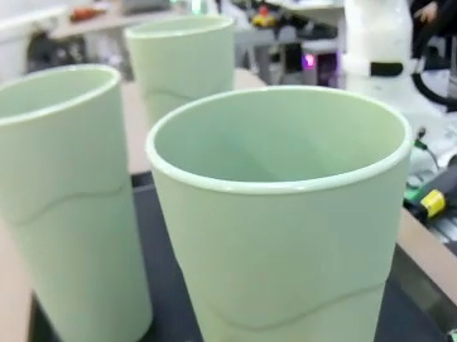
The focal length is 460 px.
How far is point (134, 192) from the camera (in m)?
0.431
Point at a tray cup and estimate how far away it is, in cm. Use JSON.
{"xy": [182, 56], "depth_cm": 31.8}
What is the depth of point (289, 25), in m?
2.094
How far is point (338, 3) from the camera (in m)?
2.004
